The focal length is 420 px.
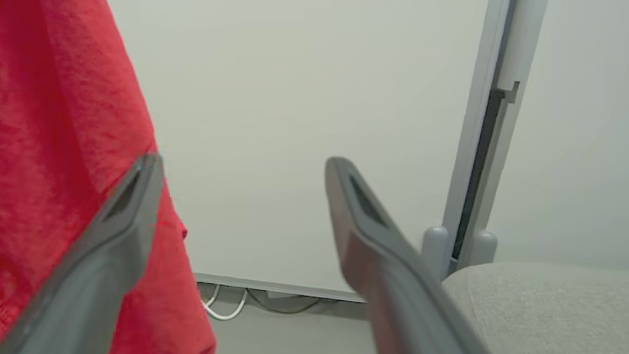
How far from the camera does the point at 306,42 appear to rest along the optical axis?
2.111 ft

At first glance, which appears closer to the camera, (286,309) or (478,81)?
(478,81)

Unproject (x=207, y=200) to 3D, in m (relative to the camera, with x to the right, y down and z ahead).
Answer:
(-0.202, 0.045, 0.760)

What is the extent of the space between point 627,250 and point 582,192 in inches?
5.70

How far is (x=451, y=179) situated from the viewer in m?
0.741

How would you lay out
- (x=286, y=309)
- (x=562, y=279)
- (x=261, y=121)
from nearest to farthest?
(x=562, y=279) < (x=261, y=121) < (x=286, y=309)

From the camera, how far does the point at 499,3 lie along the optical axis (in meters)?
0.625

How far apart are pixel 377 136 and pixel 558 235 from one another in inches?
14.27

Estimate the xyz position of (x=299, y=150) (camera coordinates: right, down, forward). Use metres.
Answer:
(-0.027, -0.045, 0.718)

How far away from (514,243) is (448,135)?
0.785 feet

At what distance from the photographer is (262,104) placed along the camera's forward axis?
68.5 cm

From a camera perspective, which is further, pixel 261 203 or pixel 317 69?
pixel 261 203

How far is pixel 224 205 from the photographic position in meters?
0.764

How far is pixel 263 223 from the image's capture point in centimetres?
77.8

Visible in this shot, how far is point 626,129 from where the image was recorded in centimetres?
69.8

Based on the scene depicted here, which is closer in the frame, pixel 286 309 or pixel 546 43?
pixel 546 43

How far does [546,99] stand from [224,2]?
1.708 ft

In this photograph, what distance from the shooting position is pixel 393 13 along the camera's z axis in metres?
0.628

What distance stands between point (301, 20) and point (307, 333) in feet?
1.915

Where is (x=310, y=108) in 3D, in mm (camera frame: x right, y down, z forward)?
(-8, -115, 688)

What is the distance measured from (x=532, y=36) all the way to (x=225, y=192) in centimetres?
55.0

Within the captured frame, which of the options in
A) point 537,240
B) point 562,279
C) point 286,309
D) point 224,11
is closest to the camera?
point 562,279

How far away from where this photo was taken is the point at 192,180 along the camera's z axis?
0.743 m
